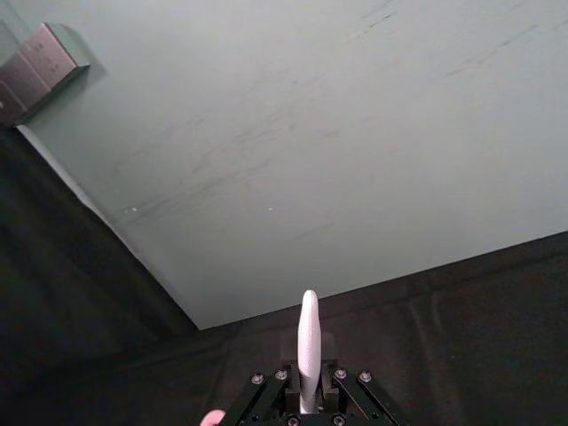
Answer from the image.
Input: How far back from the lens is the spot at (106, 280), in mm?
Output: 892 mm
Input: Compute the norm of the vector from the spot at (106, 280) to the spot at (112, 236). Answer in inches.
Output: 4.5 in
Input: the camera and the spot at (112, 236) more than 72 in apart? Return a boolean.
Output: False
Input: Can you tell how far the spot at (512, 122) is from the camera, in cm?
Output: 60.1 cm
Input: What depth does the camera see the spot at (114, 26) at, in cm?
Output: 65.4 cm
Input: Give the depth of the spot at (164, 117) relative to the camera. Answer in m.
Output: 0.729 m
